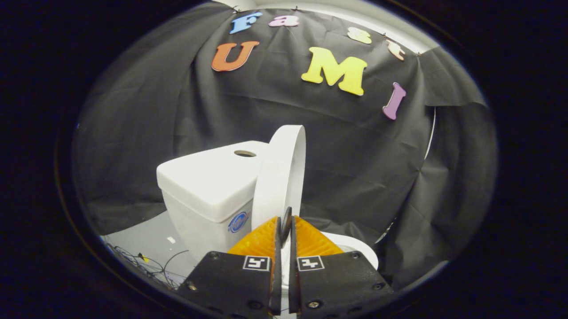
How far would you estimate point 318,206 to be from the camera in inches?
41.02

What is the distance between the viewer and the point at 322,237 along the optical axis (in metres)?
0.097

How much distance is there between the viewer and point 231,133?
0.883 meters

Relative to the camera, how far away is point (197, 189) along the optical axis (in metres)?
0.137

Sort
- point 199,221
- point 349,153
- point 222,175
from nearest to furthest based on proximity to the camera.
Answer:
point 199,221 → point 222,175 → point 349,153

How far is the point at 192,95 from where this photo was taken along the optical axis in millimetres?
758

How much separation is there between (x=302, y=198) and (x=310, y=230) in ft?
3.212

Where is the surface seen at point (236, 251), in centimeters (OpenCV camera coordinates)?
(-3.7, 7.4, 7.7)

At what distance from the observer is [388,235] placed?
0.878 metres

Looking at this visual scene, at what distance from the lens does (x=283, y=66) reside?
697 mm

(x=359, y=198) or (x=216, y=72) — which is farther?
(x=359, y=198)

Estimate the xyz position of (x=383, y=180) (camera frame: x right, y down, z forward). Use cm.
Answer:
(70.0, 15.8, 87.4)

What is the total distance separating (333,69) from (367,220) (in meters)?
1.335

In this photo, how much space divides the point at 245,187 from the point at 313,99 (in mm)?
786

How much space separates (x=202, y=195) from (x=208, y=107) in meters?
0.926

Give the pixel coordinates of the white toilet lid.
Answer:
(280, 177)

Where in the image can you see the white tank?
(208, 186)

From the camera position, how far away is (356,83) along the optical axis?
2.230 feet

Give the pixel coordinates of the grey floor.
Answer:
[147, 239]

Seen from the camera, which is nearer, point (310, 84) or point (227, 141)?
point (310, 84)
